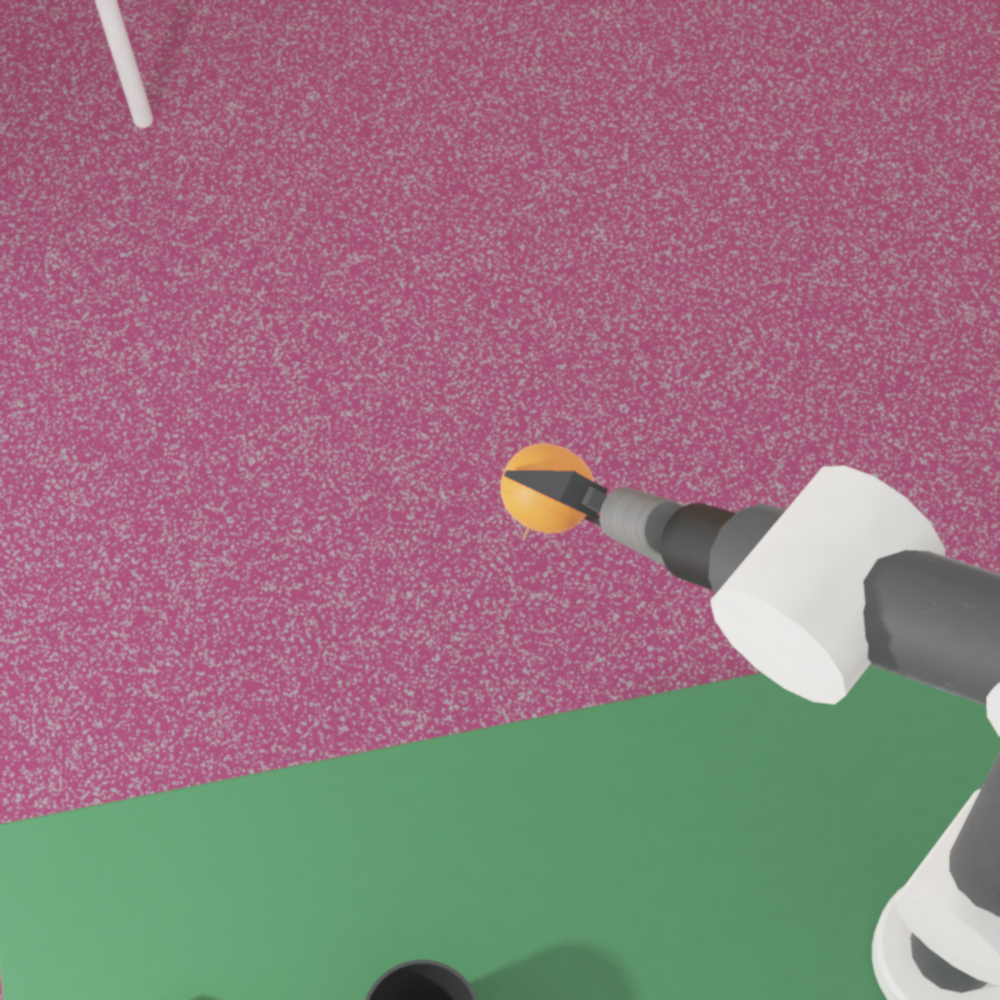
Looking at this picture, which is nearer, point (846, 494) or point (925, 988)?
point (846, 494)

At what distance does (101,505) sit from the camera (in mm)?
2737

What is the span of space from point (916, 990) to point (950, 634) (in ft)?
1.817

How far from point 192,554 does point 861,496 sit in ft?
5.458

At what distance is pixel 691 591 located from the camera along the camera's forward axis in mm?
2638

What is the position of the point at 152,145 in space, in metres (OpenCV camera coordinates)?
(-0.515, -0.526, 3.016)

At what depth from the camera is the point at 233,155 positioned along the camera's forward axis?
118.15 inches

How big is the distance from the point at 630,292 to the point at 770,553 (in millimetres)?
1740

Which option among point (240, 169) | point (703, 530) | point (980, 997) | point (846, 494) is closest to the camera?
point (846, 494)

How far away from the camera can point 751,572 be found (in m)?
1.145

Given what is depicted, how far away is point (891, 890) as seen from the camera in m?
1.638

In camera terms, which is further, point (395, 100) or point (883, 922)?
point (395, 100)

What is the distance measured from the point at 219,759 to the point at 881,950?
1.174 m

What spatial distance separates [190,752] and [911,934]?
121.7 cm

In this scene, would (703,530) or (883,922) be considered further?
(883,922)

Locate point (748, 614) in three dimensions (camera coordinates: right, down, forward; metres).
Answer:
(0.141, 0.065, 1.152)

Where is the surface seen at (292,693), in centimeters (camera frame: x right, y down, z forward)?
(-26.5, 24.7, 259.7)

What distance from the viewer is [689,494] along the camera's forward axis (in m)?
2.705

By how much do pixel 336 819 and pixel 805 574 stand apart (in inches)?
26.51

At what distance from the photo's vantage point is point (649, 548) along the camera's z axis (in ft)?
4.217

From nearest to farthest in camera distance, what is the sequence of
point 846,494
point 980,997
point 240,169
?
point 846,494
point 980,997
point 240,169

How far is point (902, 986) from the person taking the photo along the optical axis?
156.7 cm

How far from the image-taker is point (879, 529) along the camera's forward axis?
1141mm
